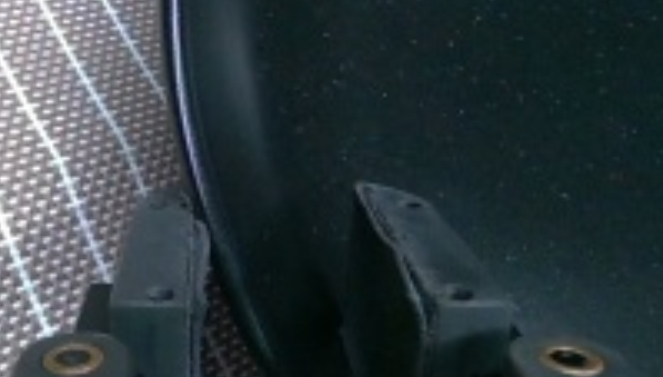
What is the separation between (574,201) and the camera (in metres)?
0.176

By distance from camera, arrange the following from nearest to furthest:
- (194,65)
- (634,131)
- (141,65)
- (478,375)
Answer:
(478,375)
(194,65)
(141,65)
(634,131)

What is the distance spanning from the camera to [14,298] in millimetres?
105

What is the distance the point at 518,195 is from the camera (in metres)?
0.168

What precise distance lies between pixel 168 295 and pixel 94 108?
6.2 cm

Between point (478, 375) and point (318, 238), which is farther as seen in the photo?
point (318, 238)

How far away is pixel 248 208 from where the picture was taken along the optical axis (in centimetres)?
10.8

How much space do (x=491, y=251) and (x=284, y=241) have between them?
0.057 meters

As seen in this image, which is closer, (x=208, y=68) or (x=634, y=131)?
(x=208, y=68)

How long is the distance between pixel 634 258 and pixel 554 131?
1.34 inches

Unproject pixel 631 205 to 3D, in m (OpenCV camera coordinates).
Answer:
(0.070, 0.004, 0.184)

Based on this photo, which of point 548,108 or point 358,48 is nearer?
point 358,48

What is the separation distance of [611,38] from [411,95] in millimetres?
70

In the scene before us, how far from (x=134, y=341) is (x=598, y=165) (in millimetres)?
140

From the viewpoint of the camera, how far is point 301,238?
0.117m

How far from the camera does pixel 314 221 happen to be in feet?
0.400

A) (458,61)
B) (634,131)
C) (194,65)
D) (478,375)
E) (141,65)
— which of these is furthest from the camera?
(634,131)

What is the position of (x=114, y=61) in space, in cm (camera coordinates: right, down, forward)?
(-4.1, -2.4, 13.3)

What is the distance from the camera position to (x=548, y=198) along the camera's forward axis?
172mm

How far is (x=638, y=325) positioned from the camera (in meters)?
0.169

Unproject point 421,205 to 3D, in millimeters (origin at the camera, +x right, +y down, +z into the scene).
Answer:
(12, 2, 102)

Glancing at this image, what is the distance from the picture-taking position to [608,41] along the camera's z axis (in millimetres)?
199

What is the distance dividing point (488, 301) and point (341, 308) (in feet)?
0.116
